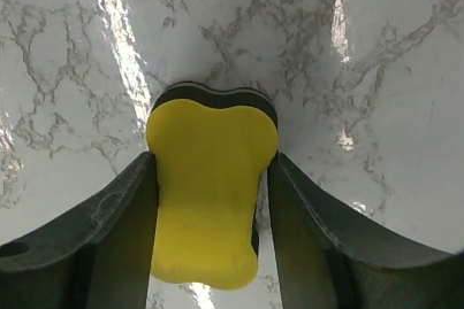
What distance is the soft yellow eraser at pixel x=207, y=208 from the robot's fingertips? Reply in plain English.
Answer: Right now, the soft yellow eraser at pixel x=207, y=208 is 0.6 inches from the gripper tips.
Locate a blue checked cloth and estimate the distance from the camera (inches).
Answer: I don't see the blue checked cloth anywhere in the frame.
